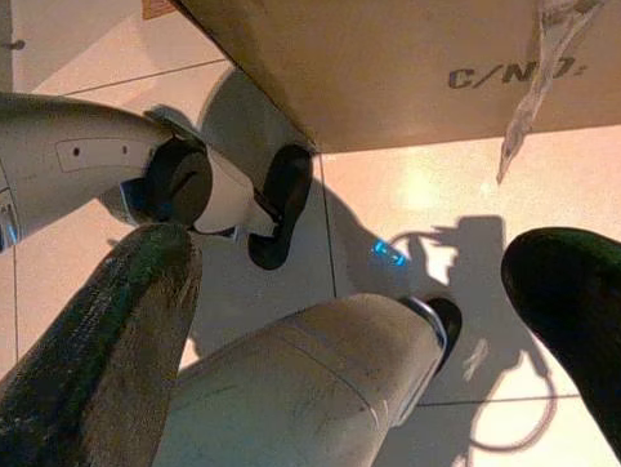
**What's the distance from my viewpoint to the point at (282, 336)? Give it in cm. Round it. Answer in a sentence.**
The distance between the lens and the point at (282, 336) is 21 cm.

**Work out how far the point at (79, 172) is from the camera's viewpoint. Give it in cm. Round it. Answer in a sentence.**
The point at (79, 172) sits 32 cm from the camera.

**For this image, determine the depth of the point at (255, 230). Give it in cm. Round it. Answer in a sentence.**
From the lens, the point at (255, 230) is about 66 cm away.

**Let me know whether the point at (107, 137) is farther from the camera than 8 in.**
yes

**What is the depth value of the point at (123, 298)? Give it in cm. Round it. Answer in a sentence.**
Relative to the camera, the point at (123, 298) sits at a depth of 7 cm.

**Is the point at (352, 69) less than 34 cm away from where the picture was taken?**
no

